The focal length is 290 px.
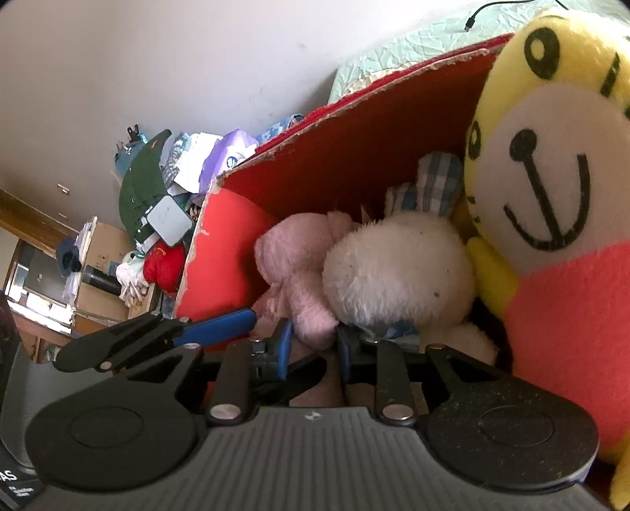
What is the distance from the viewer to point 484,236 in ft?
0.361

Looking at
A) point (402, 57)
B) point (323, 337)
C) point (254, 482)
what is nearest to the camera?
point (254, 482)

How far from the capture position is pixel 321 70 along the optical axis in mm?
506

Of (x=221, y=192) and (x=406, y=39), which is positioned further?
(x=406, y=39)

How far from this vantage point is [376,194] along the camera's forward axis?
0.724ft

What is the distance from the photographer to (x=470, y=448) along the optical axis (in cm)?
4.0

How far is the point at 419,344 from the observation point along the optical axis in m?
0.120

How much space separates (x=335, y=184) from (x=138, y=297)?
0.645 metres

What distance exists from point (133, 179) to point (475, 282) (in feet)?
2.246

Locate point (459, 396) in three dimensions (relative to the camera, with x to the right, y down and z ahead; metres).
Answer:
(0.034, 0.034, 0.057)

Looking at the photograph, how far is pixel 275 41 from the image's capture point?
17.84 inches

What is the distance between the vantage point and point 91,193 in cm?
112.4

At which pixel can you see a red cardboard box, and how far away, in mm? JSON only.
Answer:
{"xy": [346, 153], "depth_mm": 185}

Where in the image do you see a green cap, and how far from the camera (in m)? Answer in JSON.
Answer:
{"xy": [141, 189], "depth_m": 0.545}

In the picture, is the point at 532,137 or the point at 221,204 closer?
the point at 532,137

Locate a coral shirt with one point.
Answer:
(577, 334)

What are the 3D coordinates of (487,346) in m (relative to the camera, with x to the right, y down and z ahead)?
(0.079, 0.043, 0.112)

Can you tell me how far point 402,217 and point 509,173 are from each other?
0.064m

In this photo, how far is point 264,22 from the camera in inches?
16.22

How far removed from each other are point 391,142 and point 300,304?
0.112 meters

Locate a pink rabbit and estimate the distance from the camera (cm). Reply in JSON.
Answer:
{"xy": [291, 252], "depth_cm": 17.8}
